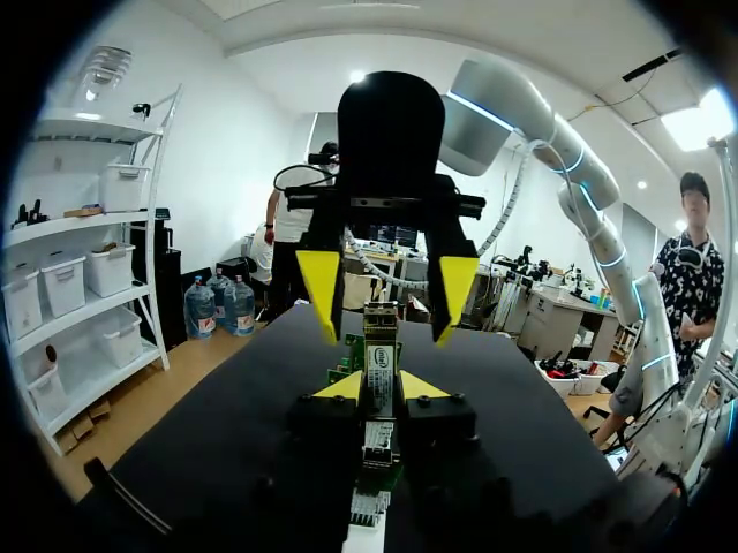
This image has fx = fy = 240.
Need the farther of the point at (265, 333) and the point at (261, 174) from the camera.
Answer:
The point at (261, 174)
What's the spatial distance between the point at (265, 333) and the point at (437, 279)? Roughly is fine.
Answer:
0.5 meters
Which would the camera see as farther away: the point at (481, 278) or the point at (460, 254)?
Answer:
The point at (481, 278)
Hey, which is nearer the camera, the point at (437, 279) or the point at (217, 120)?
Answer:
The point at (437, 279)
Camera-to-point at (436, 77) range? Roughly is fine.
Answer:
1.7 meters
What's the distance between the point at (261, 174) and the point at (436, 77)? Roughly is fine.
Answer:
2.3 meters
